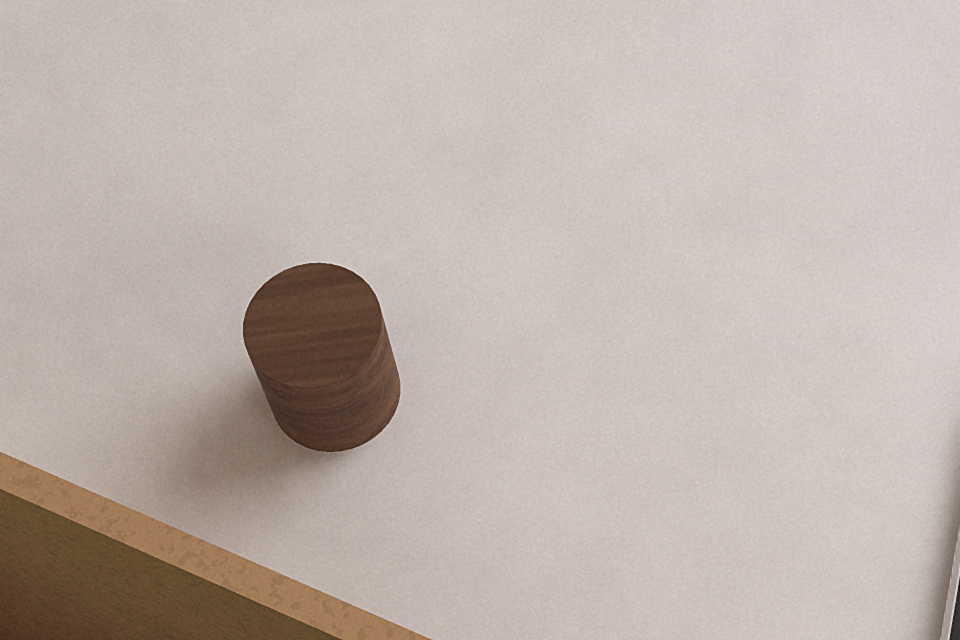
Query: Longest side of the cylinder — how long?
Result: 0.058 m.
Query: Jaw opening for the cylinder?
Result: 0.038 m.
